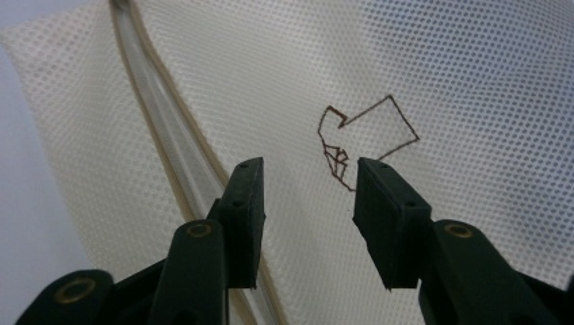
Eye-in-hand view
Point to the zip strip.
(163, 136)
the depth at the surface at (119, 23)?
17.4 cm
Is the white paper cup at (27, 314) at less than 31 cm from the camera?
no white paper cup in view
